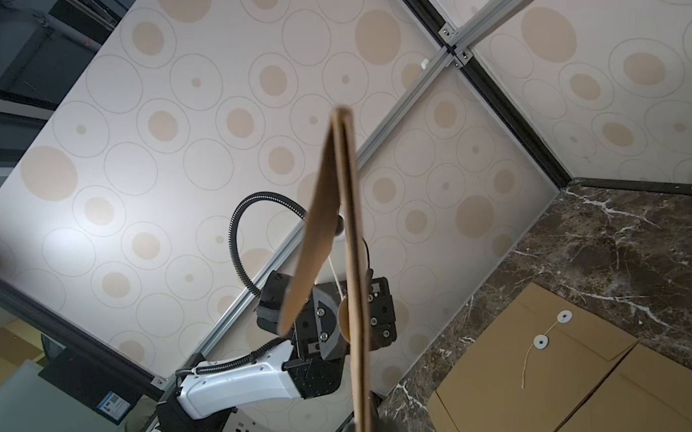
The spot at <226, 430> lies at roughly 51.3 centimeters from the camera.
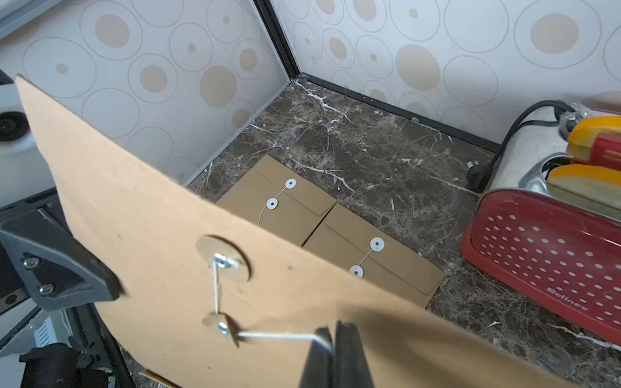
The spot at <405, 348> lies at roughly 9.1 centimeters from the camera.
